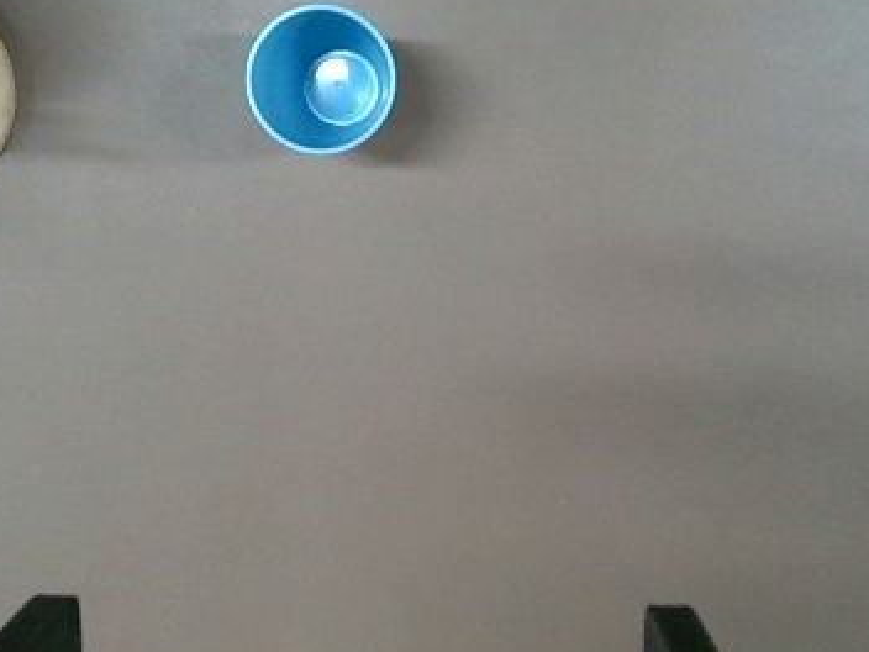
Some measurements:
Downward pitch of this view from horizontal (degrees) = 78
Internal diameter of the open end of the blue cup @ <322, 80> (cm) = 7.1
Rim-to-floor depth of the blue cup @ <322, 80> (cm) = 8.4
